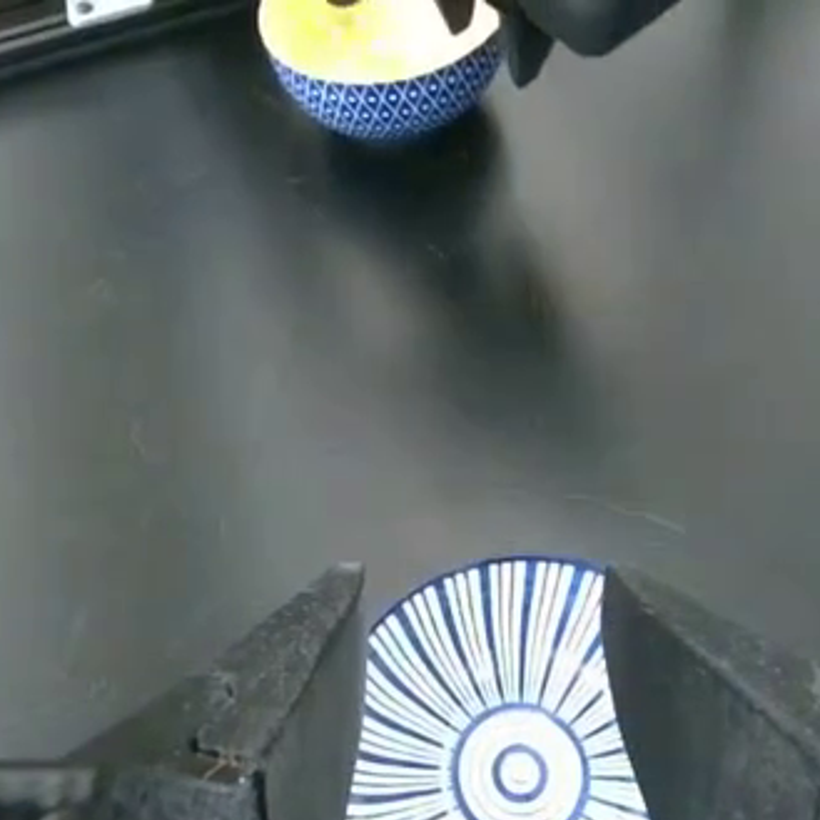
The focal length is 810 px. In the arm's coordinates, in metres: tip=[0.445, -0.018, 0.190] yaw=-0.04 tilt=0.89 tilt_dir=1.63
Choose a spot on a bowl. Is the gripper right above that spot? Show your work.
Bowl: pixel (512, 709)
Going straight down, the gripper lands at: (512, 791)
Gap right in the picture ≈ 0.001 m
Gap up in the picture ≈ 0.026 m
Picture right, in the arm's axes = (cos(yaw), sin(yaw)) = (cos(-0.04), sin(-0.04)) = (0.999, -0.040)
Picture up, in the arm's axes = (-sin(yaw), cos(yaw)) = (0.040, 0.999)
Move = gap right × picture right + gap up × picture up = 0.001 × (0.999, -0.040) + 0.026 × (0.040, 0.999) = (0.002, 0.026) m
Goal = tip + move = (0.445, -0.018) + (0.002, 0.026) = (0.447, 0.008) m
Length of the move = √(0.002² + 0.026²) = 0.026 m
Lined up (within 0.02 m)? 0.026 ≥ 0.02, so no
